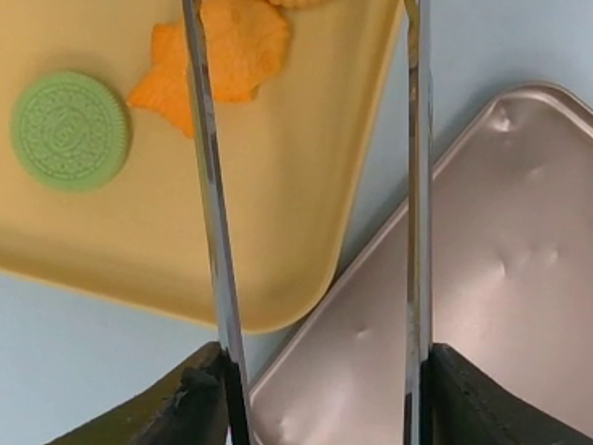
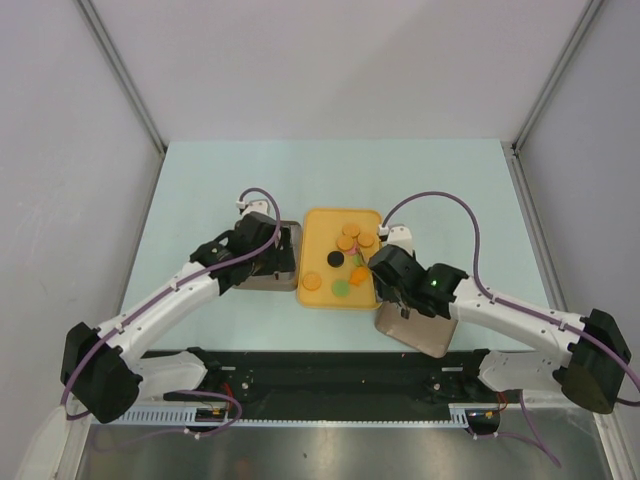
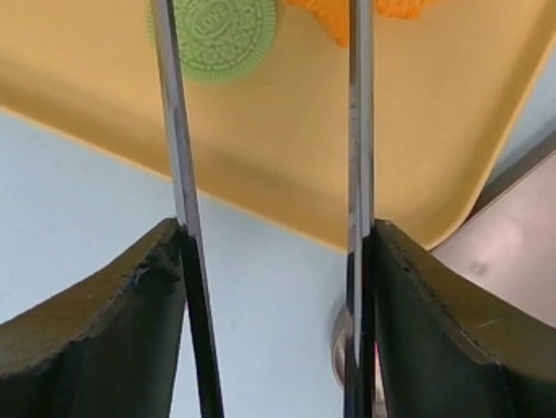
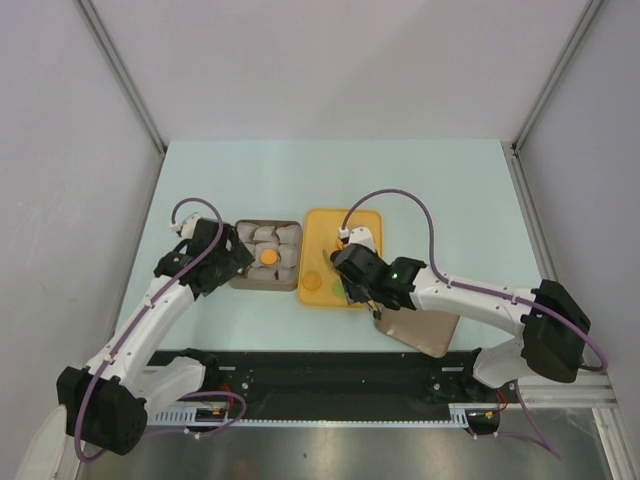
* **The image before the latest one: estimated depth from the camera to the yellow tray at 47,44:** 0.223 meters
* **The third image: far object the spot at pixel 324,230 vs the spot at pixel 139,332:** The spot at pixel 324,230
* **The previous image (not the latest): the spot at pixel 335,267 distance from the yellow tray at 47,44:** 0.134 meters
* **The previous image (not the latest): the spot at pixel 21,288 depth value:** 0.254 meters
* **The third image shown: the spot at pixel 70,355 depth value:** 0.075 meters
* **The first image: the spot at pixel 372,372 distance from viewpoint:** 0.245 meters
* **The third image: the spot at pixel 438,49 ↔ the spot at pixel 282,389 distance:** 0.147 meters
